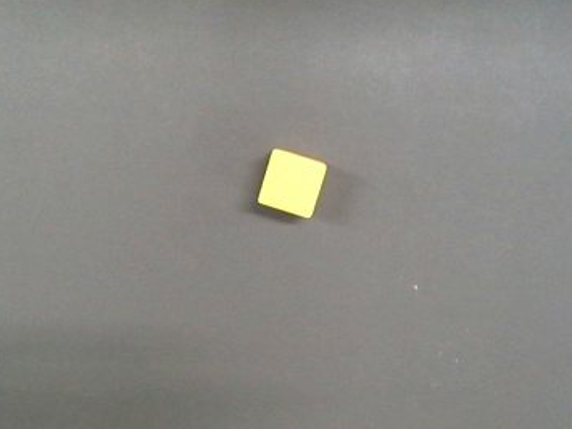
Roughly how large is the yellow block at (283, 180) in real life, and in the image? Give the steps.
Physical size ≈ 5.1 cm
Endpoints: (264, 175), (320, 191)
Size in the image = √((320 − 264)² + (191 − 175)²) = 58 px
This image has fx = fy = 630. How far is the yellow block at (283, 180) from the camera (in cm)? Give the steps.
Depth = focal length × physical size / size in the image = 630 × 5.1 / 58 = 55.4 cm
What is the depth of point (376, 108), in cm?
58.7
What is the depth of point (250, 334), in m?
0.630
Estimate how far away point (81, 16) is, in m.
0.584
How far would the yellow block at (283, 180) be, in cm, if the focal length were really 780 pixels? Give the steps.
Depth = focal length × physical size / size in the image = 780 × 5.1 / 58 = 68.6 cm
